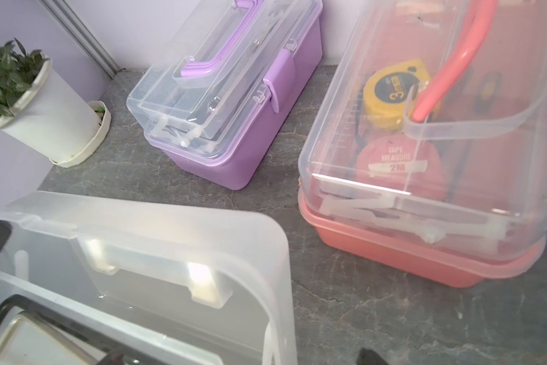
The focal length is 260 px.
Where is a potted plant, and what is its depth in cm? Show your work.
Location: (4, 87)
Edge pixels: (8, 133), (40, 52)
Apparent size = sqrt((40 - 8)^2 + (133 - 52)^2) = 87 px
True size ≈ 15.3 cm
Distance = focal length * true size / apparent size = 260 * 15.3 / 87 = 45.7 cm
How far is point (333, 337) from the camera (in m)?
0.244
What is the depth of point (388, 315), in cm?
23.4
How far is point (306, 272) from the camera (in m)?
0.278
